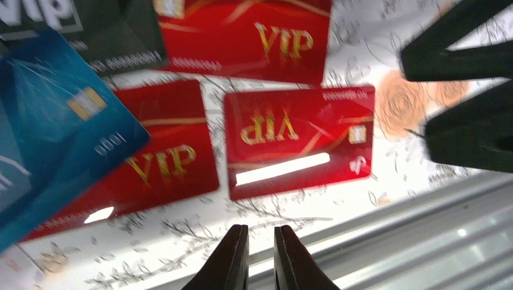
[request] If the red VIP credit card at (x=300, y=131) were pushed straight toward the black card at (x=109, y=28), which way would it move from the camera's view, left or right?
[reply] left
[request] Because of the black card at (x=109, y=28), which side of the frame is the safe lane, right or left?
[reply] right
